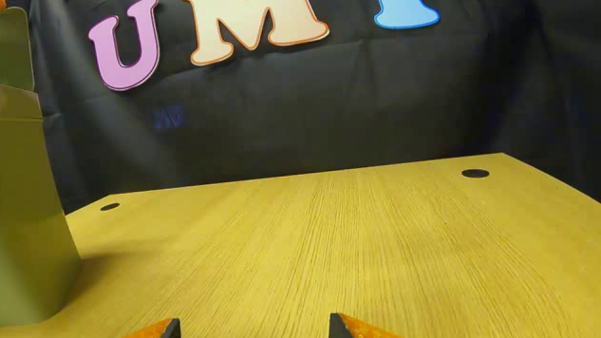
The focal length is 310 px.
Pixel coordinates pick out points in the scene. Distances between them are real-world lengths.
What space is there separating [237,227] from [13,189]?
0.992 ft

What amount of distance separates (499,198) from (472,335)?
0.950 ft

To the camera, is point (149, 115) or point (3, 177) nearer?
point (3, 177)

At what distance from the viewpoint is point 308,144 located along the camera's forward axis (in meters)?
0.709

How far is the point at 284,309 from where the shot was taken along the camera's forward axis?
0.748 ft

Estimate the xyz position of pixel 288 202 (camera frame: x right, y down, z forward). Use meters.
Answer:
(-0.019, 0.062, 0.512)

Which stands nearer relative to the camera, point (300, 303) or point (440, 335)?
point (440, 335)

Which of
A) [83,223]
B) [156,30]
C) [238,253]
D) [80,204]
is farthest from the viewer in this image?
[80,204]

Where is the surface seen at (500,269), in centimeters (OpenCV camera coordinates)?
(18.8, 9.1, 22.8)

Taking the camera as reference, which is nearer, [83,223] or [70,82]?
[83,223]

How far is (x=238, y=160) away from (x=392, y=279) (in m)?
0.561

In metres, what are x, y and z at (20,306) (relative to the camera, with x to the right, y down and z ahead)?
(-0.280, 0.149, 0.188)

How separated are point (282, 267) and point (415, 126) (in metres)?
0.504

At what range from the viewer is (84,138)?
2.705ft

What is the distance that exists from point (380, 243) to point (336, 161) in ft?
1.308

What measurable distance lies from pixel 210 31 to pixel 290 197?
0.508 metres

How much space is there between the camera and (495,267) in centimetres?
23.4

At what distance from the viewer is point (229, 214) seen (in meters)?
0.494

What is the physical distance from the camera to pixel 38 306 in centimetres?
20.3

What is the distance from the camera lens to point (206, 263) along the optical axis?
326mm

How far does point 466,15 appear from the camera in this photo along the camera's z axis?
1.884 ft

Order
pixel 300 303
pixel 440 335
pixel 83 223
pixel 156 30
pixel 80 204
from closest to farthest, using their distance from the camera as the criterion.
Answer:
1. pixel 440 335
2. pixel 300 303
3. pixel 83 223
4. pixel 156 30
5. pixel 80 204

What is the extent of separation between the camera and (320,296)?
241mm
